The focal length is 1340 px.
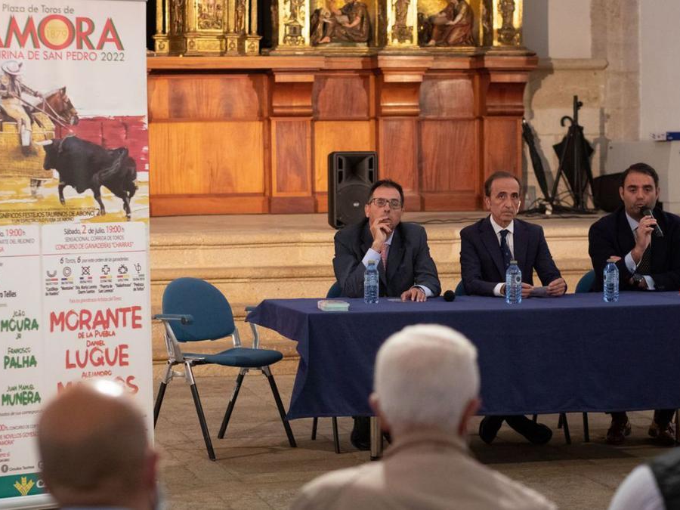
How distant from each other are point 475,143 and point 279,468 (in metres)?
7.15

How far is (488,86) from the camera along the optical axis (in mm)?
12404

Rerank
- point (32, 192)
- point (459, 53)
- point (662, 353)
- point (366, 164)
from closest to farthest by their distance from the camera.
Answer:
point (32, 192)
point (662, 353)
point (366, 164)
point (459, 53)

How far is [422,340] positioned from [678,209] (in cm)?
1075

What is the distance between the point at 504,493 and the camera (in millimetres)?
2129

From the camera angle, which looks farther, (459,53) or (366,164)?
(459,53)

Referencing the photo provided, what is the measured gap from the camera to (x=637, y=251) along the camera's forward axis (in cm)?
649

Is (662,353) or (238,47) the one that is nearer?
(662,353)

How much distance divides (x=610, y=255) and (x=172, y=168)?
6259 mm

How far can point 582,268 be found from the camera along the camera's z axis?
31.3 ft

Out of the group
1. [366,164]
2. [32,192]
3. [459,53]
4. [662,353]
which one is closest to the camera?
[32,192]

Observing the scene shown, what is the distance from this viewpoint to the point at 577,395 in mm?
5822

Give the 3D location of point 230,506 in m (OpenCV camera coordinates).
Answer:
(-0.43, 0.99, 5.27)

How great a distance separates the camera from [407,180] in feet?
41.2

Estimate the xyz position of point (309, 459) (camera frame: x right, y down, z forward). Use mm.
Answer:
(-141, 937, 6143)

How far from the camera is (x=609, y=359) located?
19.2ft

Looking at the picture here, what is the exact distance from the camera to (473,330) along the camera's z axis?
18.7ft

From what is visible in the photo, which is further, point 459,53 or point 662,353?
point 459,53

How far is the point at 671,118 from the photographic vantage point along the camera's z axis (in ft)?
41.2

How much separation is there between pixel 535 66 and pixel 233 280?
4.53 metres

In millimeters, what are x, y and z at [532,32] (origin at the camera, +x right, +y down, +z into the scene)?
(1907, -2210, 13224)

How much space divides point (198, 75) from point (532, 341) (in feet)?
22.9

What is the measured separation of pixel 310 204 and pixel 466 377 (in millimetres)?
10129
